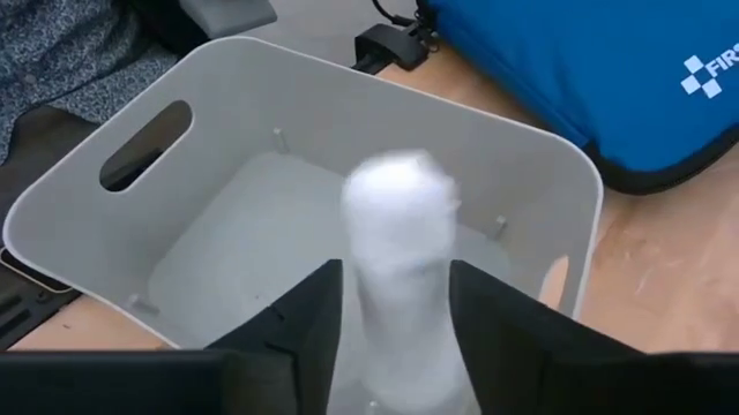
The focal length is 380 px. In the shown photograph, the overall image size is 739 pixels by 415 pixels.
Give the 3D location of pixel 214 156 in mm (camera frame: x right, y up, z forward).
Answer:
(-89, 31, 218)

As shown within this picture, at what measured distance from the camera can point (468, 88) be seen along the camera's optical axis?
28.0 centimetres

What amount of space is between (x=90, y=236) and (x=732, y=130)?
12.60 inches

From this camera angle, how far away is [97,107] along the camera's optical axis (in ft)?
1.663

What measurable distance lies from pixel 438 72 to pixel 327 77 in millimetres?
135

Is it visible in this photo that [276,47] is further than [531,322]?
Yes

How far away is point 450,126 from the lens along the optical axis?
169 mm

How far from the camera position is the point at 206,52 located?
189 millimetres

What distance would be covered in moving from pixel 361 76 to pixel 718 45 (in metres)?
0.195

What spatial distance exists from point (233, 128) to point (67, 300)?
0.424 ft

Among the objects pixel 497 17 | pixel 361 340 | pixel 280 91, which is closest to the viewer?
pixel 361 340

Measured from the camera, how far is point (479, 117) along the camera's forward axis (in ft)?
0.519

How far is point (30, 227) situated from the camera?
0.144 metres

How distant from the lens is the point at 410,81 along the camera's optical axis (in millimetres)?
287

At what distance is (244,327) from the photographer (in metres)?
0.065

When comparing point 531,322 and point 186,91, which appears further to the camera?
point 186,91

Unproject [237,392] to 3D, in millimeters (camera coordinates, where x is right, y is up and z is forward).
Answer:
(-12, -18, 36)

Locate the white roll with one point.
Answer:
[397, 271]

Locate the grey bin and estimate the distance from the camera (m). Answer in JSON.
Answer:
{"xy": [543, 173], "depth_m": 0.159}
